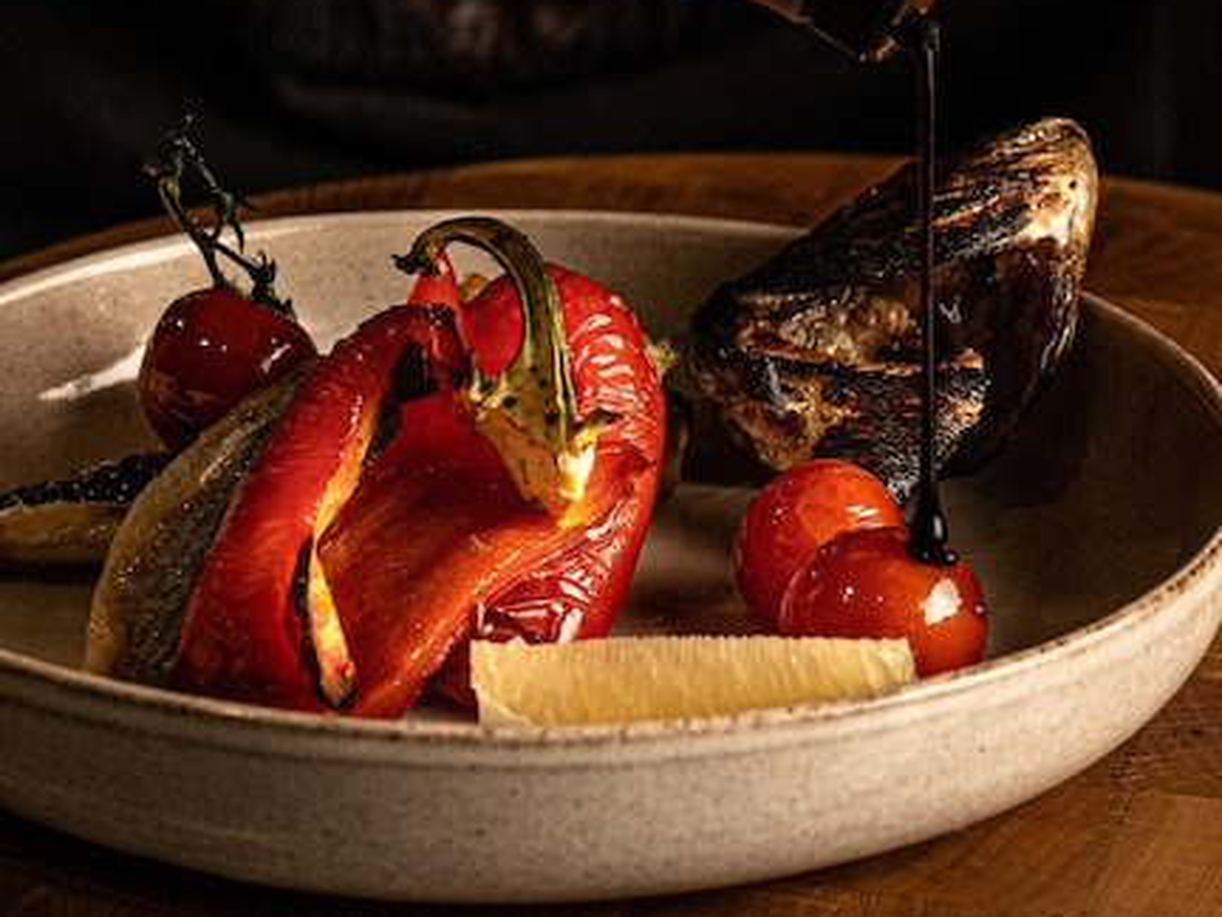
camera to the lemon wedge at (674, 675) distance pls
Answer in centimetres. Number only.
54.1
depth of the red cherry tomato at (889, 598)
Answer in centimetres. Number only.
57.7
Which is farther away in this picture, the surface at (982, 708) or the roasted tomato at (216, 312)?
roasted tomato at (216, 312)
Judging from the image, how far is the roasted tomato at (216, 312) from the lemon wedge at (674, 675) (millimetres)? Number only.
141
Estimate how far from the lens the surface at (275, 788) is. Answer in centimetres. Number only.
51.2
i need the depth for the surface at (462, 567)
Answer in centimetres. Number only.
58.0
